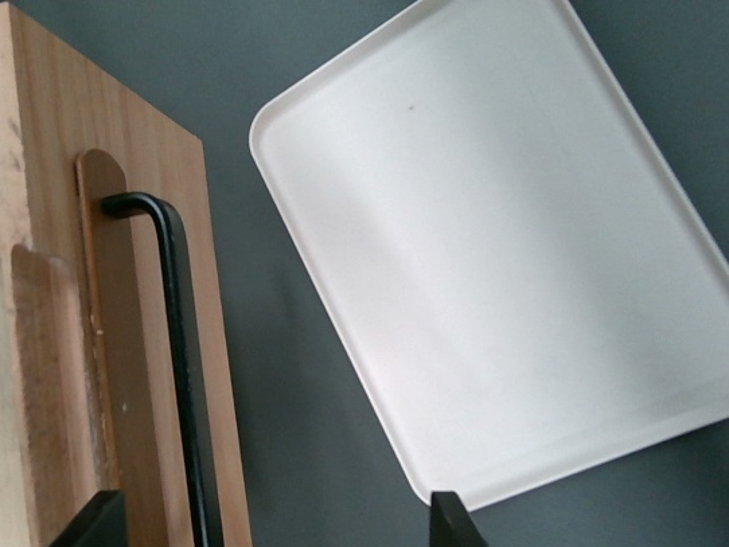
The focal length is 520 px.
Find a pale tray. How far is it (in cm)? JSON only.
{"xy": [501, 269], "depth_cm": 41.1}
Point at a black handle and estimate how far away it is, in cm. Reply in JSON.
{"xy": [187, 418], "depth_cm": 19.5}
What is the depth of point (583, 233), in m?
0.393
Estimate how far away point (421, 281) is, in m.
0.430
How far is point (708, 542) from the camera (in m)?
0.370
